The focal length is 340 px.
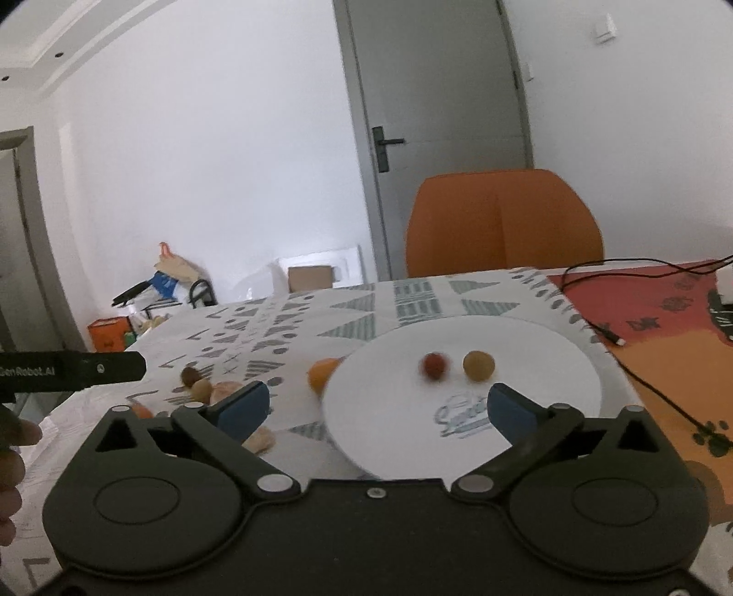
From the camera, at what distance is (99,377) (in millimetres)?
147

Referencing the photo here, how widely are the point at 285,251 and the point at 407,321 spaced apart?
1546mm

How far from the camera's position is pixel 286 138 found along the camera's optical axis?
160.4 cm

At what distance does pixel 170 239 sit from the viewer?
6.038 ft

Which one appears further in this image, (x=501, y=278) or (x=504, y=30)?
(x=504, y=30)

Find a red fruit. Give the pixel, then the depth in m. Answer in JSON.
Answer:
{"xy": [434, 366], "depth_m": 0.291}

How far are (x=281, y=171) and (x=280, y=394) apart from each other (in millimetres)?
1616

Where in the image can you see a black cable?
(609, 334)

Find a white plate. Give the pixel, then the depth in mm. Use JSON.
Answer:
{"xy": [527, 353], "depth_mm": 280}

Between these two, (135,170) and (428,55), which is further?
(135,170)

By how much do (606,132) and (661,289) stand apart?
0.783 m

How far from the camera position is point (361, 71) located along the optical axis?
144.3 cm

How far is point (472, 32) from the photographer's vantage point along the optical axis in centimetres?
131.2

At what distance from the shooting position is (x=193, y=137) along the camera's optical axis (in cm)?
160.0

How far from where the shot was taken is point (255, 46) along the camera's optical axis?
1393 mm

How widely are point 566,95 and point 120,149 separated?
2.537m

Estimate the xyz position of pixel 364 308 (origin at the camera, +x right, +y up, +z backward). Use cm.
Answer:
(-1.8, -0.7, -48.2)

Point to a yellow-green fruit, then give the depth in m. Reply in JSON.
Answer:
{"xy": [478, 365], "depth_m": 0.282}

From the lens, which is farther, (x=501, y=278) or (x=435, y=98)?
(x=435, y=98)

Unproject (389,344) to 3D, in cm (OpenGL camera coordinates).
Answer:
(1.1, -3.9, -31.9)

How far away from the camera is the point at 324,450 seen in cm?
24.7
